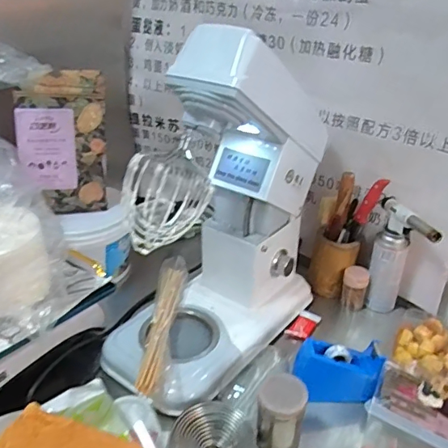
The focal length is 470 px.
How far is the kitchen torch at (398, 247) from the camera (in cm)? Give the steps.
Opposite edges: (427, 223), (367, 308)
Physical size ≈ 20.1 cm
Apparent size = √((427 - 367)² + (308 - 223)²) = 104 px
Depth = focal length × physical size / apparent size = 470 × 20.1 / 104 = 90.8 cm
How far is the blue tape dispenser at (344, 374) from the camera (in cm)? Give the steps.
Opposite edges: (292, 370), (382, 370)
Physical size ≈ 14.8 cm
Apparent size = 382 - 292 = 90 px
Depth = focal length × physical size / apparent size = 470 × 14.8 / 90 = 77.3 cm
